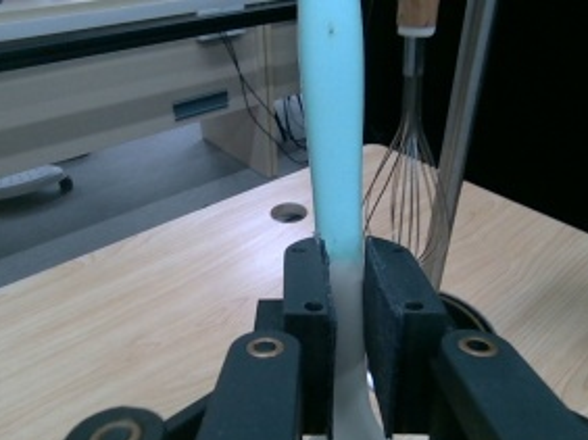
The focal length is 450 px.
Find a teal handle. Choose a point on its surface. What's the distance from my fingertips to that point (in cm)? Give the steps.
Where the fingertips would meet: pixel (335, 280), depth ≈ 11.4 cm
Teal handle: pixel (340, 186), depth ≈ 9.5 cm
Forward = object depth - fingertip depth = 9.5 - 11.4 = -1.9 cm
Right of the fingertips ≈ 0.0 cm
Down from the fingertips ≈ -2.1 cm
Total distance = sqrt(forward^2 + right^2 + down^2) = sqrt((-1.9)^2 + 0.0^2 + (-2.1)^2) = 2.8 cm
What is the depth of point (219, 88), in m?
1.574
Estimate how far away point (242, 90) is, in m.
1.633
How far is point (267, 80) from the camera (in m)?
1.665
